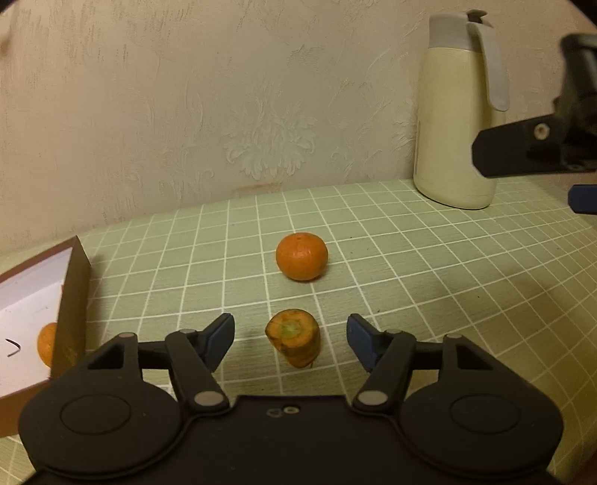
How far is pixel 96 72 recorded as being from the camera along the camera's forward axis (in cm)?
25.7

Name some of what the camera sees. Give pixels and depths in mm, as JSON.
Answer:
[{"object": "whole tangerine", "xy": [301, 256], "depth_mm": 221}, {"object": "short carrot stub", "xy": [294, 343], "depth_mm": 160}]

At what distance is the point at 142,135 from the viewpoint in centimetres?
33.1

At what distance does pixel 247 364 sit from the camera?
17.5 cm

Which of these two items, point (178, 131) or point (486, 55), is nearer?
point (486, 55)

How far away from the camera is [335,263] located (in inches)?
10.12

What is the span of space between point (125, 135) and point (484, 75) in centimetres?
48.0

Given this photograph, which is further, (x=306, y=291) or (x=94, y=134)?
(x=94, y=134)

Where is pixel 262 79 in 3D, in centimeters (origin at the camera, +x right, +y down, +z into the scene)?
(-4.2, -23.5, 32.4)

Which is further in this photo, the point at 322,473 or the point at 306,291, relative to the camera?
the point at 306,291

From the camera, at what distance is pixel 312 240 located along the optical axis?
22.7cm

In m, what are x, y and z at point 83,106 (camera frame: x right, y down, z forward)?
(-0.309, -0.217, 0.279)

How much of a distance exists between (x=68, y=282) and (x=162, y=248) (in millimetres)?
123

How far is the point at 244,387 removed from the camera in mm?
161

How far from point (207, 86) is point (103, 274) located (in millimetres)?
274

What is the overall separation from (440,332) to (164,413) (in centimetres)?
19.0

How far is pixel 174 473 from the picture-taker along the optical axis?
0.04 metres

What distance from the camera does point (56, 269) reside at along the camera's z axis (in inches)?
9.84
